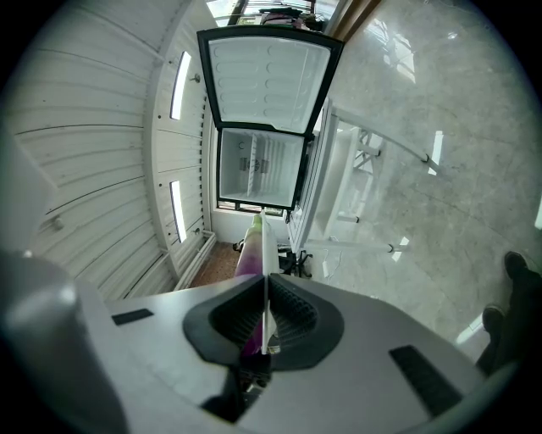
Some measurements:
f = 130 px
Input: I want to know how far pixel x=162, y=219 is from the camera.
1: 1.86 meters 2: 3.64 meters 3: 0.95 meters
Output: 1
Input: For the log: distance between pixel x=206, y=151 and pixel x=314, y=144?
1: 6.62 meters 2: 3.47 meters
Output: 2
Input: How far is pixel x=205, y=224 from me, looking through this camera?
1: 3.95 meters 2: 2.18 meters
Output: 1
